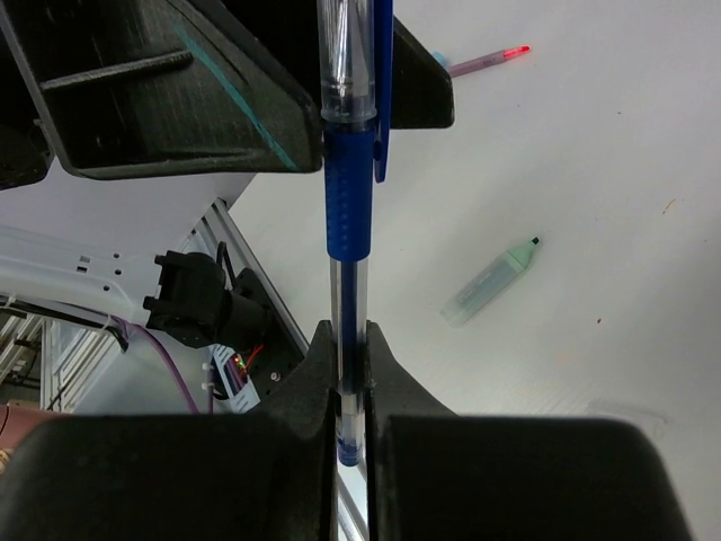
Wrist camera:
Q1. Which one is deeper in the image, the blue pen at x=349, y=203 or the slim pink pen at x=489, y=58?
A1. The slim pink pen

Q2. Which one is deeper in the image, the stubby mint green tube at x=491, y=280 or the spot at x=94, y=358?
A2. The spot at x=94, y=358

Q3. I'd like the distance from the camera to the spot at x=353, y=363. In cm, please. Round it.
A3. Roughly 12 centimetres

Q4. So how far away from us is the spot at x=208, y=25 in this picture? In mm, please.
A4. Roughly 81 millimetres

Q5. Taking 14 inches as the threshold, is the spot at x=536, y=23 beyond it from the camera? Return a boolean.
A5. True

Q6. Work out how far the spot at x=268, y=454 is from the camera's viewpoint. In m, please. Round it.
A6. Roughly 0.04 metres

